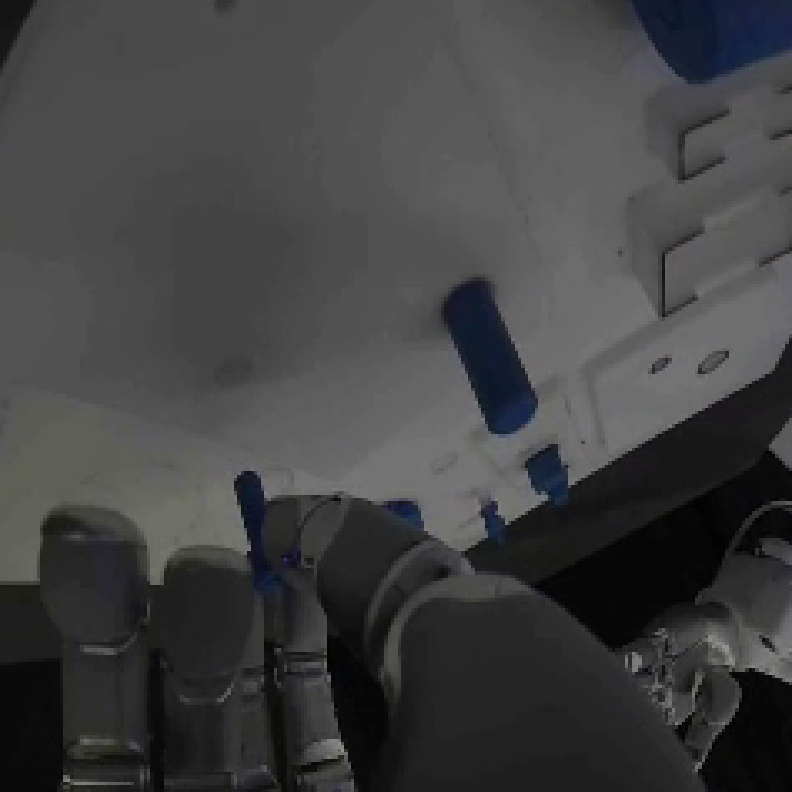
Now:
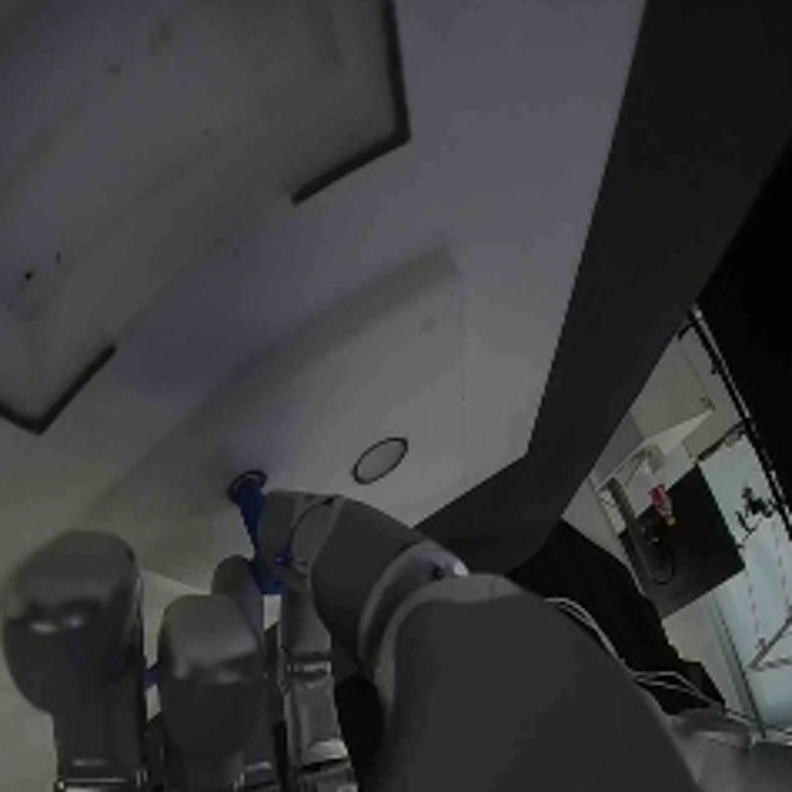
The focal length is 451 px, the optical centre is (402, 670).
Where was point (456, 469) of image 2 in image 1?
[737, 379]
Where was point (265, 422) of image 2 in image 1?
[684, 337]
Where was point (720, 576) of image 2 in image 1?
out of view
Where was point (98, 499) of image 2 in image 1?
[608, 356]
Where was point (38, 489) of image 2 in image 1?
[594, 343]
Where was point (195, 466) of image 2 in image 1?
[650, 351]
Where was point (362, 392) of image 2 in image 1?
[721, 329]
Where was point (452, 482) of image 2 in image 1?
[731, 388]
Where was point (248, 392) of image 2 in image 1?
[688, 322]
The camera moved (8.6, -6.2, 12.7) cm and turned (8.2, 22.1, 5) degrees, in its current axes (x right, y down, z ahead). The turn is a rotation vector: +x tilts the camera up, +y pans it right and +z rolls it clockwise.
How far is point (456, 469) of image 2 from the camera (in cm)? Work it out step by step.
In image 1: (737, 379)
Lens distortion: too large to triangulate
Depth by eye: about 20.4 cm
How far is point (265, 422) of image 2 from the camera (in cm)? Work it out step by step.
In image 1: (684, 337)
Lens distortion: too large to triangulate
Depth by eye: about 10.6 cm
